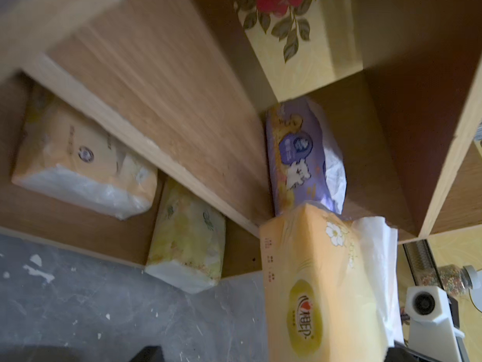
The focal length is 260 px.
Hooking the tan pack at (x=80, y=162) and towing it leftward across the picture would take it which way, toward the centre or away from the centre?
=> away from the centre
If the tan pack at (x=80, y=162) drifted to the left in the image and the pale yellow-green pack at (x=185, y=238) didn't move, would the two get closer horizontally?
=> no
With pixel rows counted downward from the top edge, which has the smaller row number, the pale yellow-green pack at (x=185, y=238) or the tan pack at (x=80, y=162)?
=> the tan pack
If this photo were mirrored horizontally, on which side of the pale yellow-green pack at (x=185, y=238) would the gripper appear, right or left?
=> left
